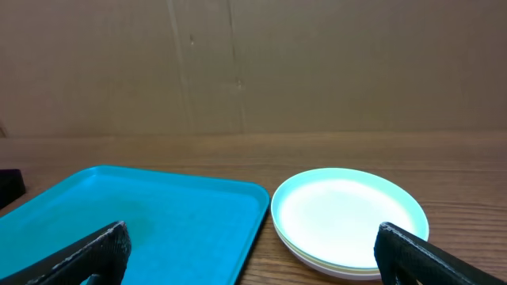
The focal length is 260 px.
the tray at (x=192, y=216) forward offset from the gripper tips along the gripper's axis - 230 mm
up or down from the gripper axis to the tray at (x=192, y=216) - down
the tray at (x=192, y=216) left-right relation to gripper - left
